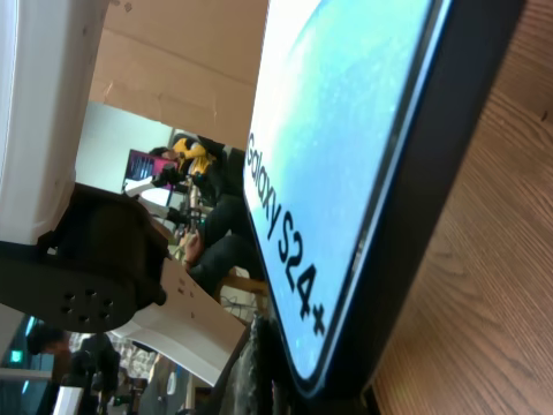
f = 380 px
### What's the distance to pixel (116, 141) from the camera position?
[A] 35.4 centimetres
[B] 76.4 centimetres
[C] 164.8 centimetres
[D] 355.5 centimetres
D

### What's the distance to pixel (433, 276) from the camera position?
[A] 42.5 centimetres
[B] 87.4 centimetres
A

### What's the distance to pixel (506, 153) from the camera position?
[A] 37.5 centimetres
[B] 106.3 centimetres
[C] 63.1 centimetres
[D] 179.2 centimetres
A

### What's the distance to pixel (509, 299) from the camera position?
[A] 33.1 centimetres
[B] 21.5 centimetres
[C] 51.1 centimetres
A

